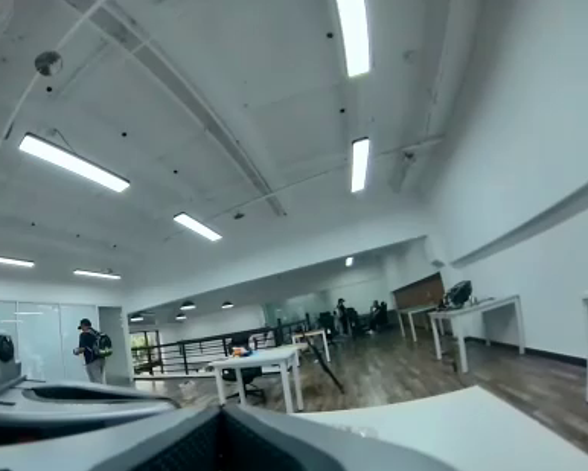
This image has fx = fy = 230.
How much distance lies between point x=278, y=131 and point x=284, y=262, point to point, in m? -> 2.50 meters
Depth to point x=284, y=262, please. In m, please. -> 4.67 meters
Which is nearest the camera out of point x=421, y=230 and point x=212, y=118? -> point x=212, y=118
Tell me how far into the scene point x=278, y=131 sits, measured from the camera. In m, please. -> 3.05 meters
Checking: how far is point x=256, y=255 from my camera right now, in m? -> 4.75 meters
Compute the depth of point x=177, y=166 in camera coordinates. In m, please. -> 3.03 meters
How far is point x=64, y=375 from where the picture was taken, in m? -> 2.56 meters
